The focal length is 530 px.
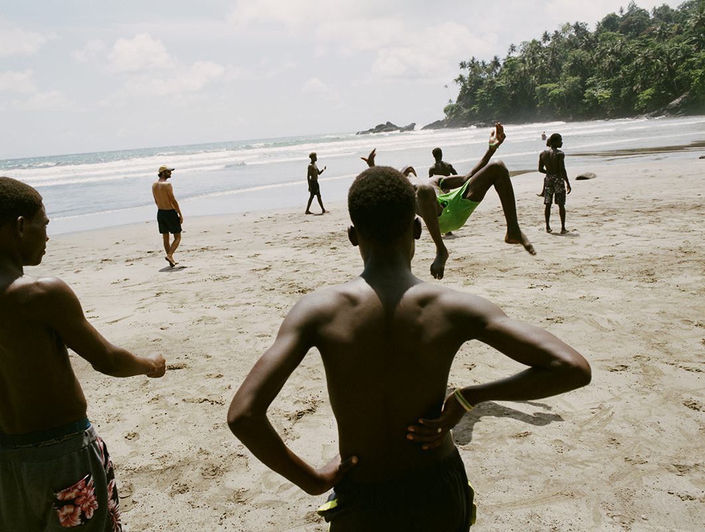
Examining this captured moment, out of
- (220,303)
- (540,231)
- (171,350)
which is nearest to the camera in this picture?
(171,350)

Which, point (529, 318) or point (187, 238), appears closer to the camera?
point (529, 318)

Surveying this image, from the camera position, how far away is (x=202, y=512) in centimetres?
331

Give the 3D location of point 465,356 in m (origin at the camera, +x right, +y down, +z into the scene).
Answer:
(1.12, 0.90, 5.31)

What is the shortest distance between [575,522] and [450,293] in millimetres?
2100

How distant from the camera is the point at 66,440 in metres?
2.12

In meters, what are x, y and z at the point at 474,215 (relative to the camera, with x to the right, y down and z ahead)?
(3.13, -1.31, 13.78)

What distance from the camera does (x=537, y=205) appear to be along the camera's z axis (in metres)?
14.1

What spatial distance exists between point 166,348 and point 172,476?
8.42 feet

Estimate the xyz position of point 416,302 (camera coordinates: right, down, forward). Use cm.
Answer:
(20, 12, 171)

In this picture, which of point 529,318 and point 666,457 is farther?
point 529,318

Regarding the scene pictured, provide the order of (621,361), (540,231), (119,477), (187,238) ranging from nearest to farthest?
(119,477), (621,361), (540,231), (187,238)

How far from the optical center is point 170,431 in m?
4.27

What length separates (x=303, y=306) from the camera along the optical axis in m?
1.69

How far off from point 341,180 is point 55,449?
23661 mm

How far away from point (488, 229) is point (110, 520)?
10416 millimetres

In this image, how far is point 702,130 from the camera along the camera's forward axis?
117 ft

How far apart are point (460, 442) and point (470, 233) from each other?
317 inches

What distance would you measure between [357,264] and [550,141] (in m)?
4.94

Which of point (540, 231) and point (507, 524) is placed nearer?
point (507, 524)

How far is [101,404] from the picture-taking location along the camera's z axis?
481cm

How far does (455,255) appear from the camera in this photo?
31.3ft

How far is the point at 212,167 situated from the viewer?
37.2 m
